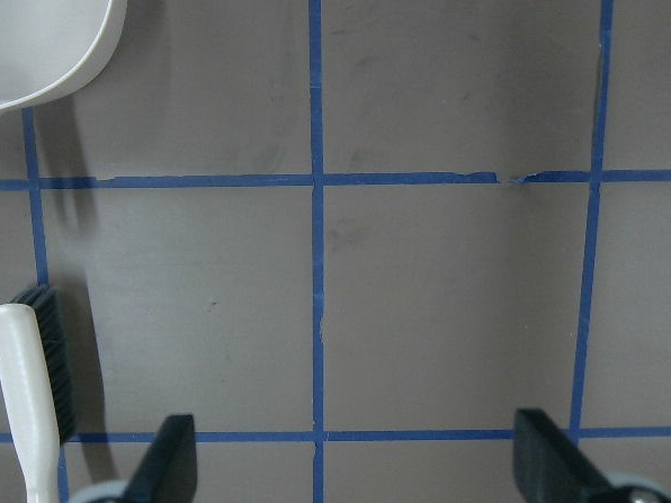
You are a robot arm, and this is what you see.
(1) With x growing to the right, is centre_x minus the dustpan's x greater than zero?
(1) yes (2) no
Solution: (1)
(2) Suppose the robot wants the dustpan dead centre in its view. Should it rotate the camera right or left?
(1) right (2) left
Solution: (2)
